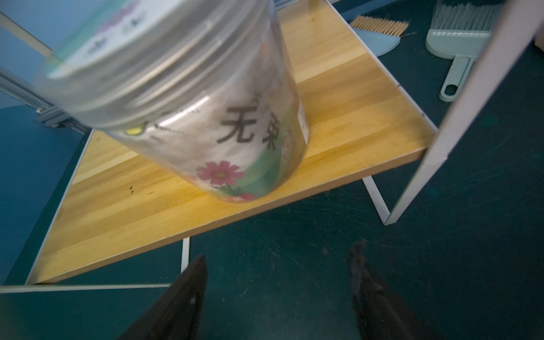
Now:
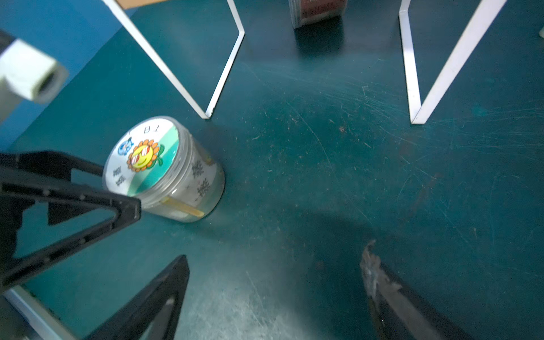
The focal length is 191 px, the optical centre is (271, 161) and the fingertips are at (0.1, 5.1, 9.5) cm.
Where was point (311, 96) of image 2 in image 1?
[282, 218]
